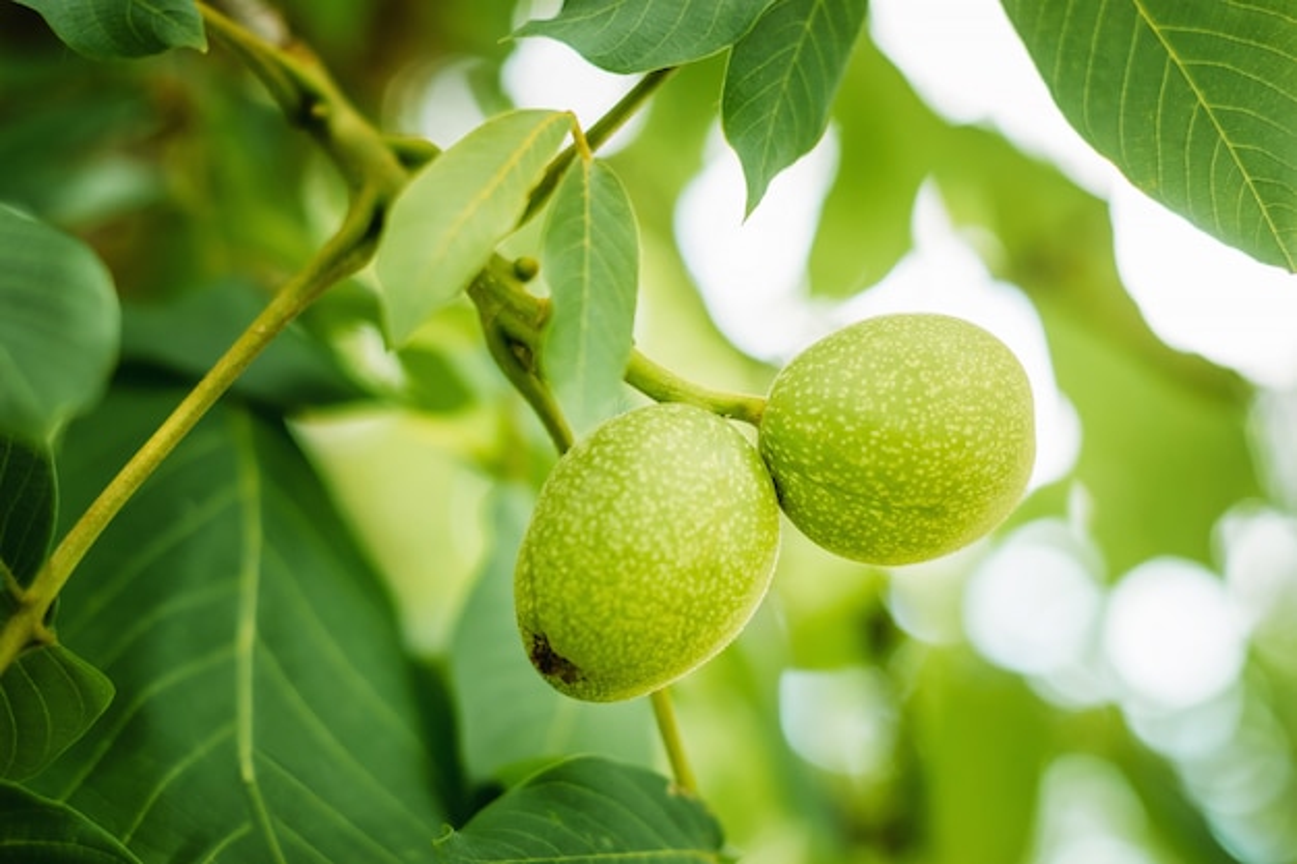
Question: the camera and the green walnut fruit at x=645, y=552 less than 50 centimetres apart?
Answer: yes

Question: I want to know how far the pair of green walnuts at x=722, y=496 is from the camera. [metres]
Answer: 0.307

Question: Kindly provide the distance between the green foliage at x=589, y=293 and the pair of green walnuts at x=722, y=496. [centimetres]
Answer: 3.8

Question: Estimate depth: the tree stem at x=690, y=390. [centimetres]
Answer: 32.9

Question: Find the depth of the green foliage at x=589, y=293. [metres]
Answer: 0.297

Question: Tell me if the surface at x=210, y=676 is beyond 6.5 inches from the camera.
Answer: yes

